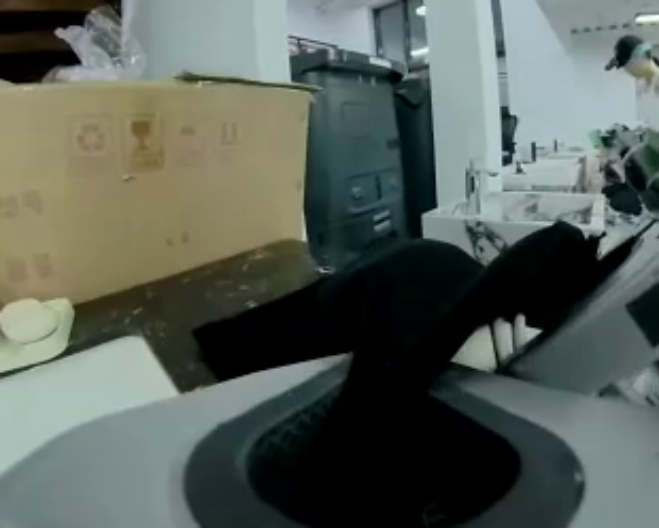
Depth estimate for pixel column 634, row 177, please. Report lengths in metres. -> 0.120 m
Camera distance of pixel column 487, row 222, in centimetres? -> 72.1 cm
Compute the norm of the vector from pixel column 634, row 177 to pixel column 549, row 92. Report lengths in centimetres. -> 571.1 cm
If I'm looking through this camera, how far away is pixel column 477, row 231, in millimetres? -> 749 mm
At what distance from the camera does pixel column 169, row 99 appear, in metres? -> 0.355 m
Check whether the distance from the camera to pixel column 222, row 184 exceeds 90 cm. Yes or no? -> No
